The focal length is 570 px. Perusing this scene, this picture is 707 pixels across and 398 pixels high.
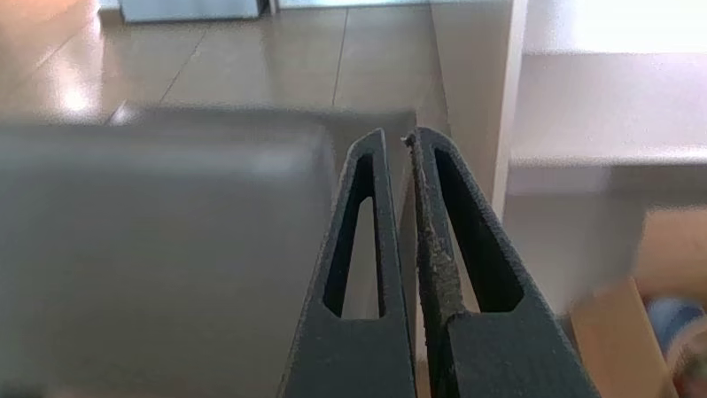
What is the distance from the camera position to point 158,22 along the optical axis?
2352 millimetres

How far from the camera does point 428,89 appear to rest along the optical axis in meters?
1.823

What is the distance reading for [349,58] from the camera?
2.019 meters

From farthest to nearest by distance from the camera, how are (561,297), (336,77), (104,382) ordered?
(336,77), (561,297), (104,382)

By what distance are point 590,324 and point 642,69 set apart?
0.425 metres

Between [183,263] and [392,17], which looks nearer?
[183,263]

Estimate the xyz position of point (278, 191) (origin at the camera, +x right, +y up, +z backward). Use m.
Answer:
(-0.033, 0.003, -0.256)

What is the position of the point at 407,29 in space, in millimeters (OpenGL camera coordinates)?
(205, 651, -2168)

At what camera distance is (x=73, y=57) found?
2.182 m

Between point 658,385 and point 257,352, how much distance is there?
0.627 metres

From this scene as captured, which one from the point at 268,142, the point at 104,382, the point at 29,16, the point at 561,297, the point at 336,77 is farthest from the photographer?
the point at 29,16

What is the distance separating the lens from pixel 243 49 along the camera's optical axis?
83.54 inches

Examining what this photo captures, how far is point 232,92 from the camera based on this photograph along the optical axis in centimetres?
188.8

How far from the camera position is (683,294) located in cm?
88.9

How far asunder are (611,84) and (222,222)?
81.4 cm

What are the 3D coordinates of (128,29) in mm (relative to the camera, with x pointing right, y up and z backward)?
(-924, 698, -2331)

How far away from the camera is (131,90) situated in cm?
194.5

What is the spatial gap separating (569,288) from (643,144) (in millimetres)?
338

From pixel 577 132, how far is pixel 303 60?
4.483 ft

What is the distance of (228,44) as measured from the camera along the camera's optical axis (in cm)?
217.0

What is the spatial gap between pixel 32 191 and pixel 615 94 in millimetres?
849

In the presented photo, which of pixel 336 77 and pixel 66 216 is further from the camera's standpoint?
pixel 336 77

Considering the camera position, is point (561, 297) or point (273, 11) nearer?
point (561, 297)
